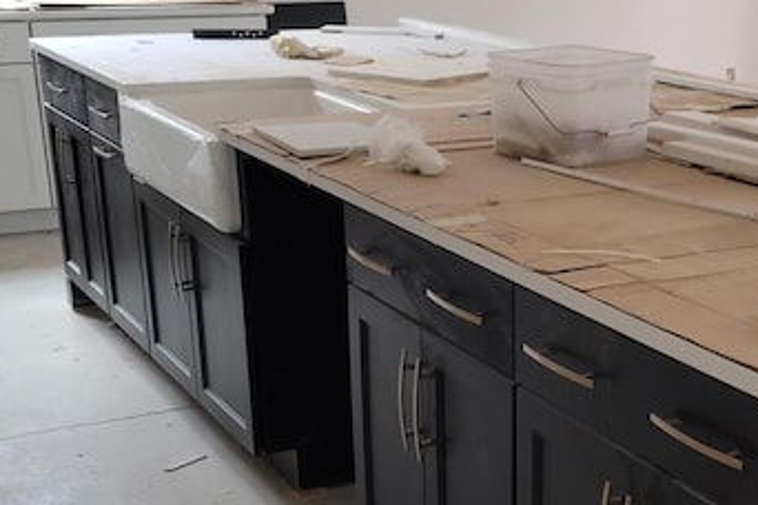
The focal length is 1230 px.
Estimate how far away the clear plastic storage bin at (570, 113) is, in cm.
236.3
